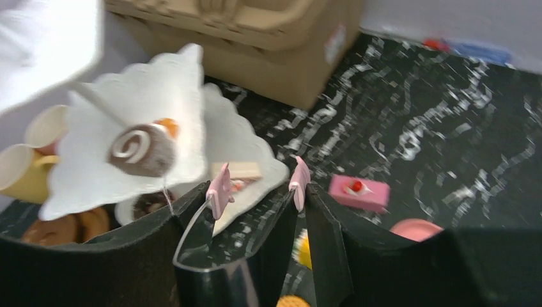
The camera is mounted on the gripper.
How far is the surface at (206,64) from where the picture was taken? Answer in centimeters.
48.5 cm
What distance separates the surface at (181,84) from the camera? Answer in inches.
13.2 in
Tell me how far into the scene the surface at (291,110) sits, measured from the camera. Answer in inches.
17.9 in
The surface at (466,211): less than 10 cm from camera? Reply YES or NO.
NO
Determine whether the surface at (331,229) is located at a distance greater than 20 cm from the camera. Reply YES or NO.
NO
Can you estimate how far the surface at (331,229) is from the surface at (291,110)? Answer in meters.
0.386 m
